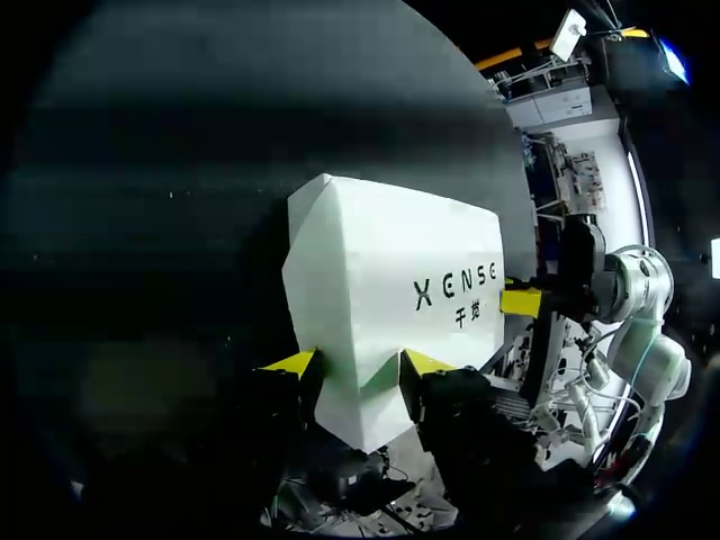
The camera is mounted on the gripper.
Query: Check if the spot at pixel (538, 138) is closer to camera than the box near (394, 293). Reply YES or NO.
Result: NO
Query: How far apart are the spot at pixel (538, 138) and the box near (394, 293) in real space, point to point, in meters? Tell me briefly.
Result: The distance from the spot at pixel (538, 138) to the box near (394, 293) is 4.966 m.
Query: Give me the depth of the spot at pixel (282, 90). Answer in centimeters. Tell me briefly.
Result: Looking through the camera, the spot at pixel (282, 90) is about 12.1 cm away.
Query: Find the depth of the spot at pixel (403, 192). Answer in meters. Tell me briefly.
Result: The depth of the spot at pixel (403, 192) is 0.122 m.
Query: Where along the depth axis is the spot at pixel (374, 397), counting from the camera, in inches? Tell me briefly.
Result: The depth of the spot at pixel (374, 397) is 4.1 in.
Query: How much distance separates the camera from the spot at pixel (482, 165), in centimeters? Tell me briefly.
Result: The estimated depth of the spot at pixel (482, 165) from the camera is 30.5 cm.
